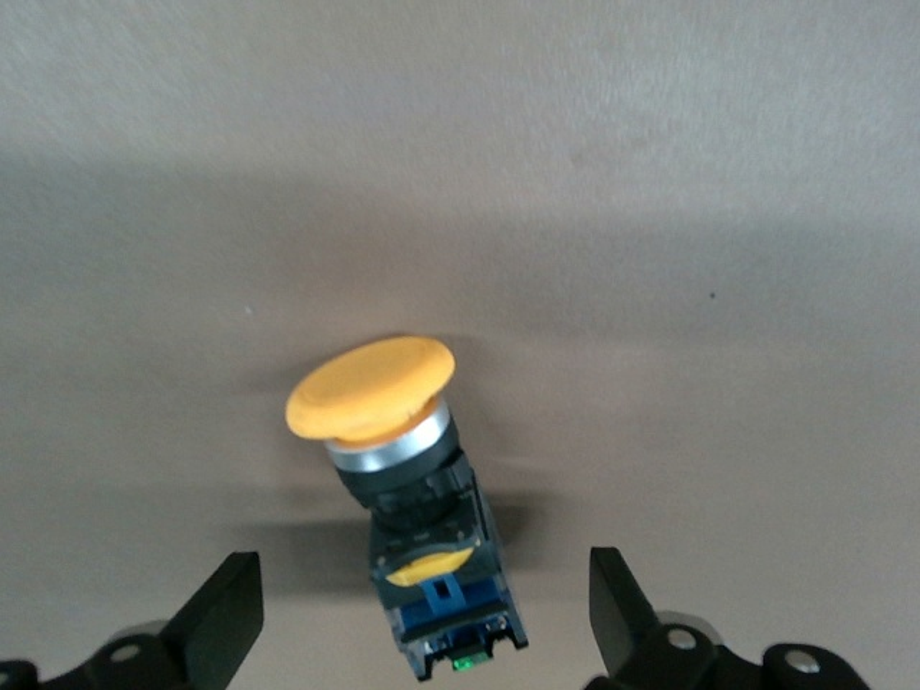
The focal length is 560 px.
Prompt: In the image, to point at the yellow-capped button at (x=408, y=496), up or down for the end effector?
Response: up

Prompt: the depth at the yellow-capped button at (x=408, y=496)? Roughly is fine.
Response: 5 inches

